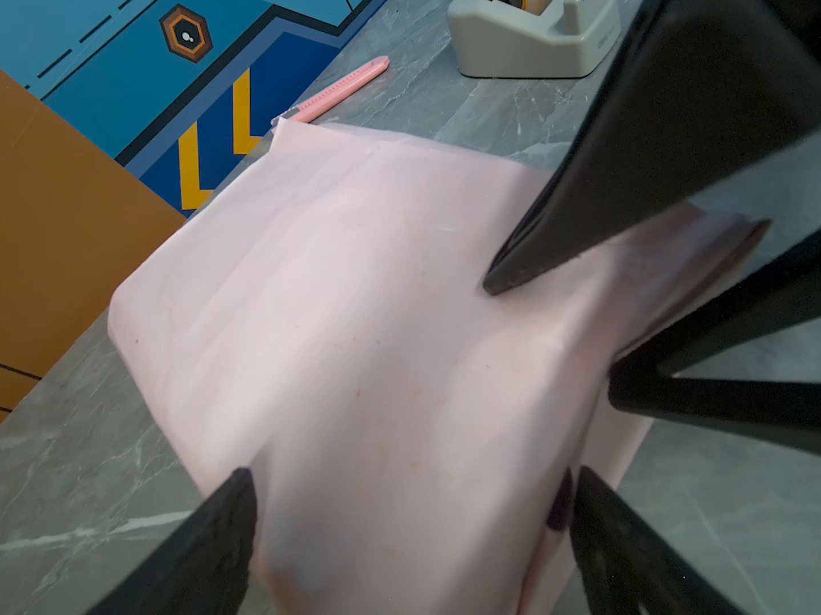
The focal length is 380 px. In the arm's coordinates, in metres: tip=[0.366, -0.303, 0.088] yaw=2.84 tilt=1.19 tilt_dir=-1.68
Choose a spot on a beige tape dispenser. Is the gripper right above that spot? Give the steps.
Beige tape dispenser: pixel (529, 26)
Spot straight below the gripper: (412, 488)
Error right in the picture: about 0.073 m
Error up in the picture: about 0.265 m
Picture right, in the arm's axes = (cos(yaw), sin(yaw)) = (cos(2.84), sin(2.84)) = (-0.955, 0.297)
Picture up, in the arm's axes = (-sin(yaw), cos(yaw)) = (-0.297, -0.955)
Move = error right * picture right + error up * picture up = 0.073 * (-0.955, 0.297) + 0.265 * (-0.297, -0.955) = (-0.148, -0.231) m
New position = tip + move = (0.366, -0.303) + (-0.148, -0.231) = (0.218, -0.534) m
Length of the move = sqrt((-0.148)^2 + (-0.231)^2) = 0.274 m
Lined up (within 0.02 m)? 0.274 >= 0.02, so no
